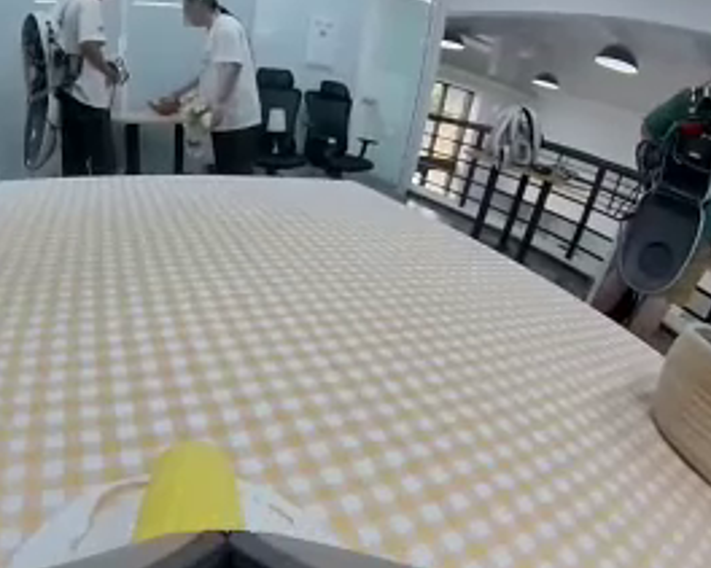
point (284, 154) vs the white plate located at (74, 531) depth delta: 3.43 m
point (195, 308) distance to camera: 0.35 m
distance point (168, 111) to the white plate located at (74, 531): 2.95 m
